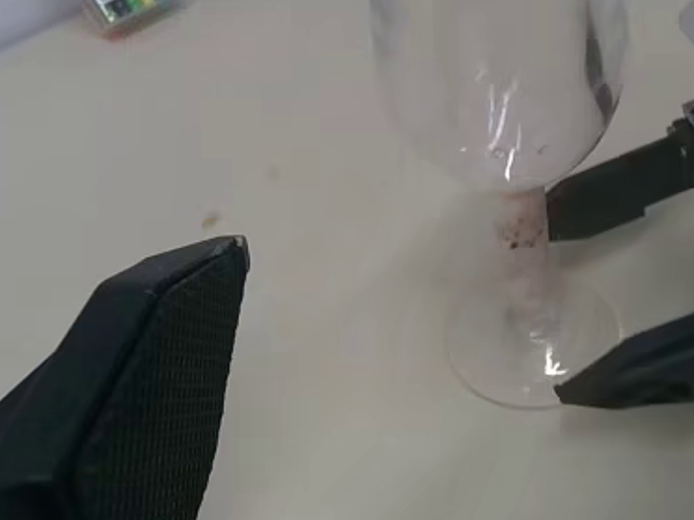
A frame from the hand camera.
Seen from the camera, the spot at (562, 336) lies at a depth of 0.27 metres.
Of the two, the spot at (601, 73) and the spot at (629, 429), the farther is the spot at (629, 429).
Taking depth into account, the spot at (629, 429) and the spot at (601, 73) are 0.12 metres apart.
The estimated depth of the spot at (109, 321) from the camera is 0.08 metres.
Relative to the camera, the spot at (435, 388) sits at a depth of 0.27 metres.
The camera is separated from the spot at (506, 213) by 0.22 metres.
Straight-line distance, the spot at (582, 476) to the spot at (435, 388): 0.06 metres.
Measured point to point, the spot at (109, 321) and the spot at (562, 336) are 0.22 metres apart.
